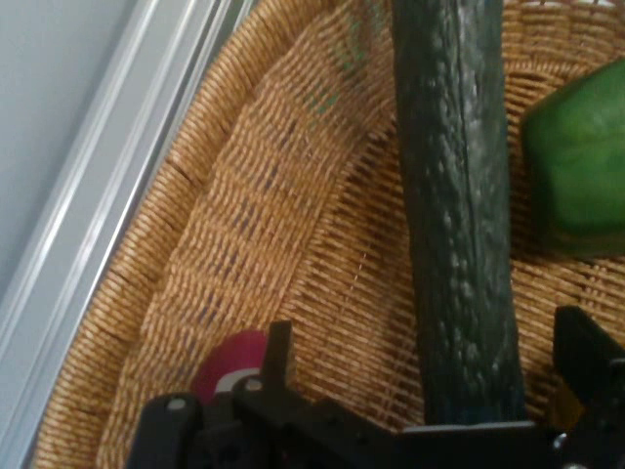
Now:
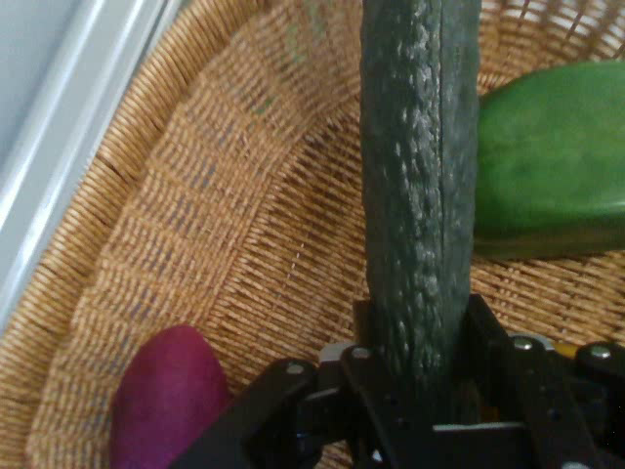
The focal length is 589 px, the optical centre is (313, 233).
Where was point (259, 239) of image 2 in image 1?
[324, 240]
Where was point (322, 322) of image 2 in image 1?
[393, 326]
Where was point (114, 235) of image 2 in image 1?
[182, 240]
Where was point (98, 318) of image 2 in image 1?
[166, 324]
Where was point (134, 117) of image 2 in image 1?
[202, 121]
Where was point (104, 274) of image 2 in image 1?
[172, 279]
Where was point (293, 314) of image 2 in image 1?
[362, 316]
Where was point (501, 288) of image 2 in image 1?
[587, 287]
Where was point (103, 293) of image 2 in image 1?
[171, 299]
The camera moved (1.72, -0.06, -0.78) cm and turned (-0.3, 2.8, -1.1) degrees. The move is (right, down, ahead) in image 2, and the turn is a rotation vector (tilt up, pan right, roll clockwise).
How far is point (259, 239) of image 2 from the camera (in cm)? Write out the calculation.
Match in image 1: (324, 240)
Lens distortion: small
With the camera's turn undone = (324, 240) rotated by (0.3, -2.8, 1.1) degrees = (295, 237)
Parallax in x = 295 - 259 = 36 px
Pixels from centre = 295 - 313 = -18 px
Depth = (focal length * move right - pixels from centre * move ahead) / parallax = (589 * 1.72 - (-18) * (-0.78)) / 36 = (1013.08 - 14.04) / 36 = 999.04 / 36 = 27.8 cm
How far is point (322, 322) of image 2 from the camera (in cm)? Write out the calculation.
Match in image 1: (393, 326)
Lens distortion: small
With the camera's turn undone = (393, 326) rotated by (0.3, -2.8, 1.1) degrees = (362, 324)
Parallax in x = 362 - 322 = 40 px
Pixels from centre = 362 - 313 = 49 px
Depth = (focal length * move right - pixels from centre * move ahead) / parallax = (589 * 1.72 - 49 * (-0.78)) / 40 = (1013.08 - (-38.22)) / 40 = 1051.3 / 40 = 26.3 cm
